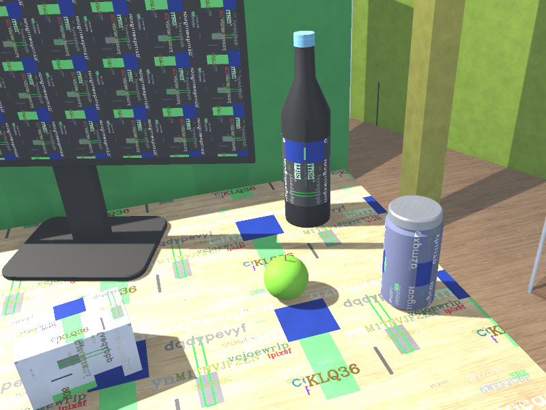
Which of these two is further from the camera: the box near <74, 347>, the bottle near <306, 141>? My answer is the bottle.
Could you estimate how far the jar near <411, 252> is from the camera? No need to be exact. About 608 mm from the camera.
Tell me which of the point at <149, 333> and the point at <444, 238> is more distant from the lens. That's the point at <444, 238>.
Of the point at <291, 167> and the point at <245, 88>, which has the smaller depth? It's the point at <245, 88>.
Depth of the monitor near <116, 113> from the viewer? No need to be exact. Depth: 701 mm.
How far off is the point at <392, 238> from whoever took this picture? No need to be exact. The depth is 617 mm.
